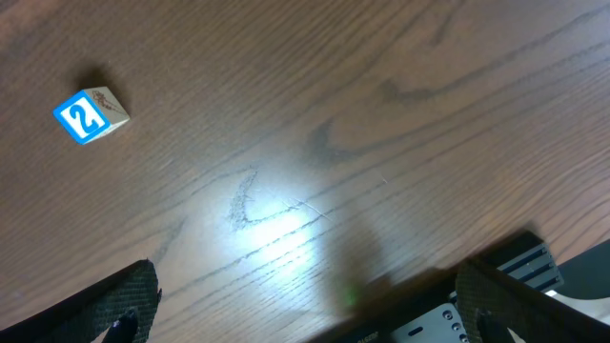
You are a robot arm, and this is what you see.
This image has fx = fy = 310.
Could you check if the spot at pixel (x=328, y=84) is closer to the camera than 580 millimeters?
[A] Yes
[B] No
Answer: [A] Yes
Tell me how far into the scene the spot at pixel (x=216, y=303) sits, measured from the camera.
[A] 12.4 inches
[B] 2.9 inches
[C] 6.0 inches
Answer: [A] 12.4 inches
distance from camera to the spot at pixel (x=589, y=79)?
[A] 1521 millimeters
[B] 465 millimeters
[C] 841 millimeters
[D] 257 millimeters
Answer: [D] 257 millimeters
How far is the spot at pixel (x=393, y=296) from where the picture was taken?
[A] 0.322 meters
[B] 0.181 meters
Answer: [A] 0.322 meters
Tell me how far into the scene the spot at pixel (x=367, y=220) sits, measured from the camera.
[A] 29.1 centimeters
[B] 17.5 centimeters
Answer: [A] 29.1 centimeters
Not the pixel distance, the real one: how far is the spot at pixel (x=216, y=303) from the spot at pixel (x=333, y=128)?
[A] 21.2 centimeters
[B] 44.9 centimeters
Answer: [A] 21.2 centimeters
